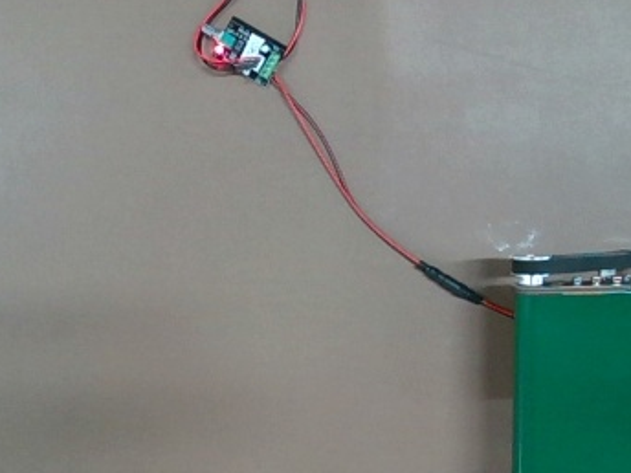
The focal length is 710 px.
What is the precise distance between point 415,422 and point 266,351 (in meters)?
0.139

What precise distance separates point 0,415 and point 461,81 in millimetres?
473

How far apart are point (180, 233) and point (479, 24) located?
0.289 m

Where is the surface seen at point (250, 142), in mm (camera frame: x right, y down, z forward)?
(-53, -75, 575)

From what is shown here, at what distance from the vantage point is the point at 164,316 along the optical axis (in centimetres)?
58.5

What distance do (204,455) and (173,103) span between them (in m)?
0.295

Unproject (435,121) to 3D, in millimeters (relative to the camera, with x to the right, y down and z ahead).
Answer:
(95, -90, 575)

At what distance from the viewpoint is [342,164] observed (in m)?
0.577

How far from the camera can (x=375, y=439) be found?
59.4 cm

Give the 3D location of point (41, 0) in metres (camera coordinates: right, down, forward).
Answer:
(-0.218, -0.187, 0.564)

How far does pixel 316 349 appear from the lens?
0.588 m

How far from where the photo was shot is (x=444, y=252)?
1.910 feet

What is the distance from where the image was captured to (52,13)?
56.5 centimetres

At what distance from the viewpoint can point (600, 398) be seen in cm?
52.0

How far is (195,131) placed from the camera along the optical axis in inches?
22.57

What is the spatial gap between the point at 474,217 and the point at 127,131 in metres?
0.288

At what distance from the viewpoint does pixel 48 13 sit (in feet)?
1.853

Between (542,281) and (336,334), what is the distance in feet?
0.551
